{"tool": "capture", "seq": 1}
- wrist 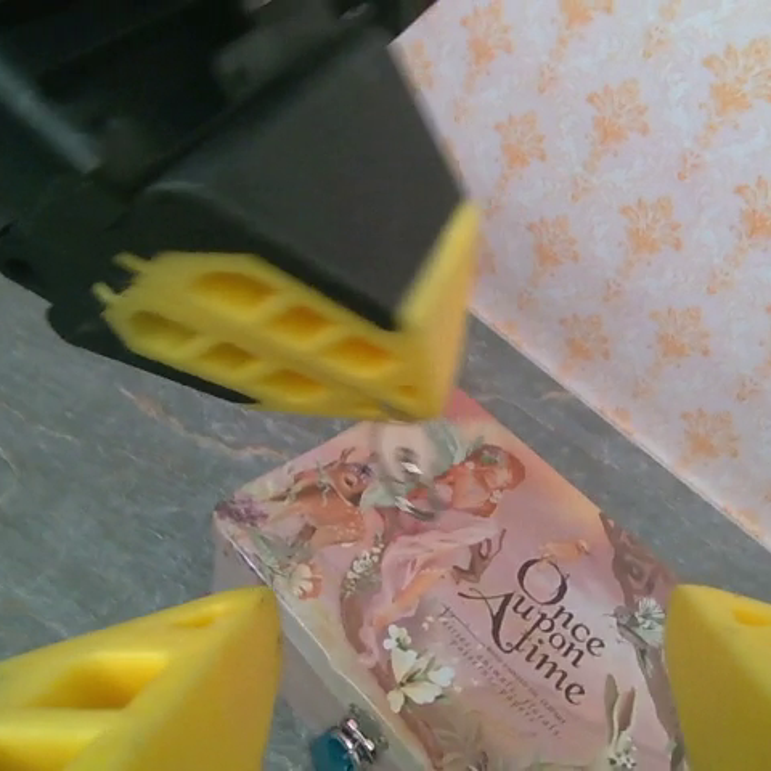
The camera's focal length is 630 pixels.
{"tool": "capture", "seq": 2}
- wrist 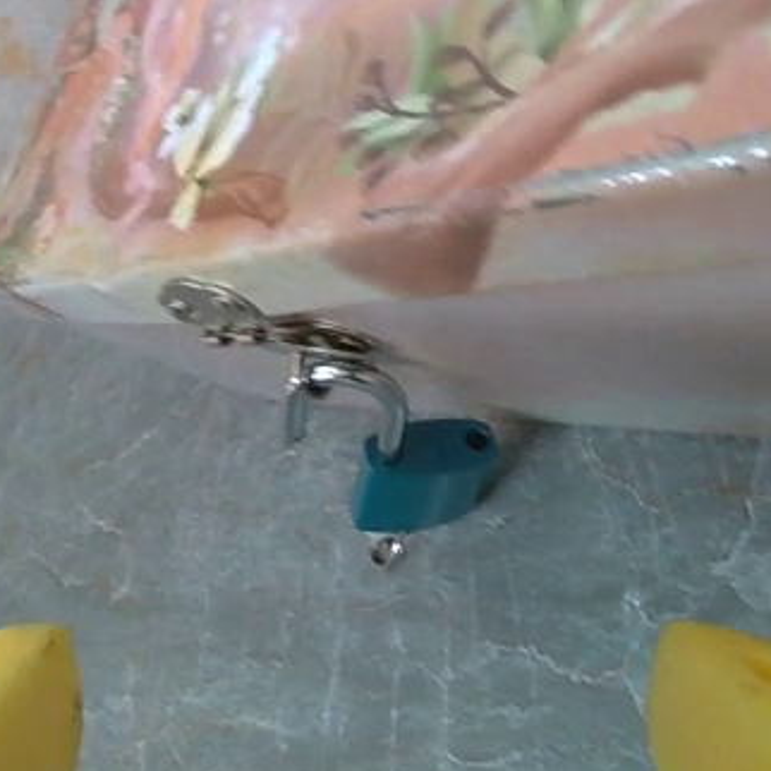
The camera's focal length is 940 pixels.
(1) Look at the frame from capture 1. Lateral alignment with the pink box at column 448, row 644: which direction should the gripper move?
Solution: left
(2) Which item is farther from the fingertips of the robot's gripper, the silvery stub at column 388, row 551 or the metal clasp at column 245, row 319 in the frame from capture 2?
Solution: the silvery stub
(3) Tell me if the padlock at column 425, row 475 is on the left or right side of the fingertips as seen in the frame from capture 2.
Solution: right
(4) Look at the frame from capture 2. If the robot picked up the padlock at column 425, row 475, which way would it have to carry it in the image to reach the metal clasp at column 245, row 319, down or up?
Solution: up
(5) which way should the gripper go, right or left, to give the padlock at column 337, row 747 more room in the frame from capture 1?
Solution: right
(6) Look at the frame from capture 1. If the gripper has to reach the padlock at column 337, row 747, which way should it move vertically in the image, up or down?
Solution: down
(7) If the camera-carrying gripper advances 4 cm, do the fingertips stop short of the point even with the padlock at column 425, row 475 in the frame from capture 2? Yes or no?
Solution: yes
